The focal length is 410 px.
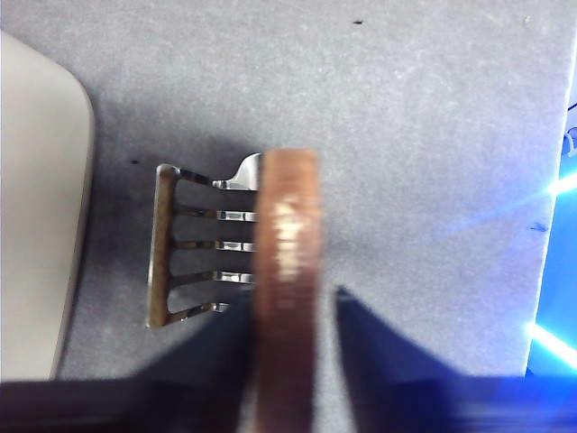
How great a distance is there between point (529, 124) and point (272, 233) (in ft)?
0.69

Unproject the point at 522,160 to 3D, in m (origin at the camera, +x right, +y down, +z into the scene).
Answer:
(0.132, -0.033, 0.240)

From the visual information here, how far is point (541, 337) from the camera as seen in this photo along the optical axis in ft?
0.79

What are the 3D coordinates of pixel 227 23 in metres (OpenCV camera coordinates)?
(-0.044, -0.125, 0.265)

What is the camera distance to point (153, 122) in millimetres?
269

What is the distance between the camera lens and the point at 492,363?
238 mm

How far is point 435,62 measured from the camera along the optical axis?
0.25 meters

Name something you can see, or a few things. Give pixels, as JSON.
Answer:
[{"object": "rack", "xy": [161, 247]}]

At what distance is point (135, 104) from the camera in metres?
0.27

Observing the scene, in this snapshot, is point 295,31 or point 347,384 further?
point 295,31

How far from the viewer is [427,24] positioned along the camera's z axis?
0.818ft

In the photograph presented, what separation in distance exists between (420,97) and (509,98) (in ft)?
0.17

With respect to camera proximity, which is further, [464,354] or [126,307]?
[126,307]

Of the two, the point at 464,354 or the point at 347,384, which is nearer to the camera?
the point at 347,384

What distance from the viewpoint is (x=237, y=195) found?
259mm

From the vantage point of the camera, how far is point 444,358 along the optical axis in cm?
24.2

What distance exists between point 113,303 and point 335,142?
0.18m

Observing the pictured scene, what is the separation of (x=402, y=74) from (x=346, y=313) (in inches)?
7.39
